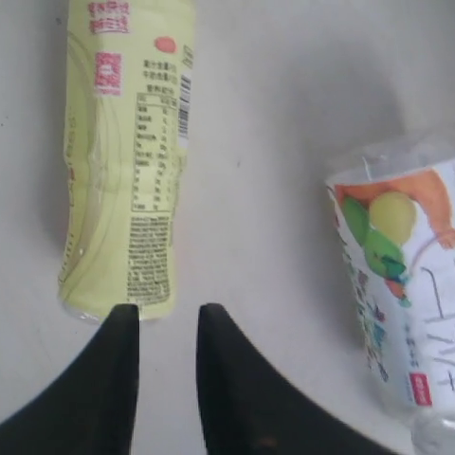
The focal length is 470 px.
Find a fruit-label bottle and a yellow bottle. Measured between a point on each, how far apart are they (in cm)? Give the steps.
Fruit-label bottle: at (400, 285), depth ≈ 22.0 cm
Yellow bottle: at (121, 171), depth ≈ 21.6 cm
Offset in the image plane ≈ 14.1 cm
Depth offset = 22.0 - 21.6 = 0.4 cm
Total distance = √(offset in the image plane² + depth offset²) = √(14.1² + 0.4²) = 14.1 cm
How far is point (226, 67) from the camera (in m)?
0.273
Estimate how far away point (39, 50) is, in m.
0.277
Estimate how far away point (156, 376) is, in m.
0.293
